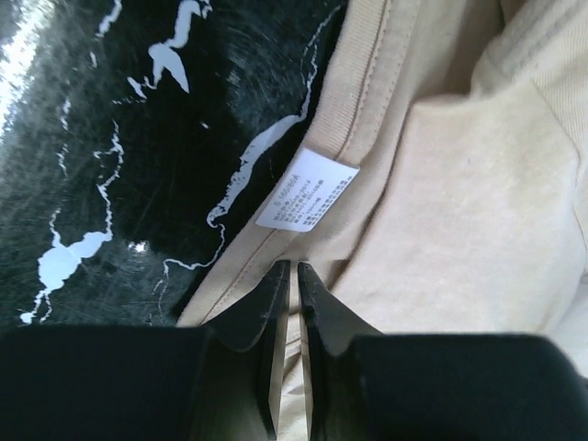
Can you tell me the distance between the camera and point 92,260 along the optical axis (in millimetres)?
118

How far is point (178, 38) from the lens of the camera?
0.306 feet

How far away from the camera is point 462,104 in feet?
0.429

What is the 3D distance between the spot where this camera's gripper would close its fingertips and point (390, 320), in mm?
76

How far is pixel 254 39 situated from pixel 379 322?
14.9 centimetres

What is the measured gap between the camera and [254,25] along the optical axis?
0.321 feet

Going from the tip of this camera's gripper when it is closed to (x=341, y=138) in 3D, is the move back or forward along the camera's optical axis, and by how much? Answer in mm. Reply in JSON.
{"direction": "back", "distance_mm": 27}

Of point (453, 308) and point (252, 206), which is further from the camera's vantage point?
point (453, 308)

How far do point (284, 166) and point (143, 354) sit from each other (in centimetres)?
9.8

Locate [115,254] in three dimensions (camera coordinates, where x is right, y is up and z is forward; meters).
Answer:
(-0.061, -0.010, 0.120)

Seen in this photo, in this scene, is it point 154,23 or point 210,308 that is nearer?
point 154,23

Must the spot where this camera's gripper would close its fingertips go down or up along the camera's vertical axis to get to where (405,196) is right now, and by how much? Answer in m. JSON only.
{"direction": "up", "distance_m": 0.031}

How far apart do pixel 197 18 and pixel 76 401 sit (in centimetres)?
9.3

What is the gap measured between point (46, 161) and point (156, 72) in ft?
0.128

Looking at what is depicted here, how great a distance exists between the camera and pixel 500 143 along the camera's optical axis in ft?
0.488

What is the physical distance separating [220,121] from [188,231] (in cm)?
4.0

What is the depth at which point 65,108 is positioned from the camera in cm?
9.2

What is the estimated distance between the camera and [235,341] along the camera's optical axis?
6.8cm

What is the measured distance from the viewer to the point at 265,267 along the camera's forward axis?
0.473 ft

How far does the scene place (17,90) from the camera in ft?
0.284

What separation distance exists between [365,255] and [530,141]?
8.7 cm

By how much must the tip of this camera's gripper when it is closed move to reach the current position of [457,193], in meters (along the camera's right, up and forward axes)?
(0.073, 0.033, 0.008)

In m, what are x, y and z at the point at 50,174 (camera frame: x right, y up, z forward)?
(-0.069, 0.014, 0.099)

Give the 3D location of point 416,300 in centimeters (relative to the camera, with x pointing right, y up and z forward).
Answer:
(6.5, -4.1, 19.1)

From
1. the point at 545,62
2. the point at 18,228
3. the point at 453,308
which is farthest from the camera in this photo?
the point at 453,308

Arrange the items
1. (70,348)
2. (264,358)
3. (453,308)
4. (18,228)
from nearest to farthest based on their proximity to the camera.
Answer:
(70,348) → (264,358) → (18,228) → (453,308)

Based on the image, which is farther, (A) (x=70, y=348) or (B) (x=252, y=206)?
(B) (x=252, y=206)
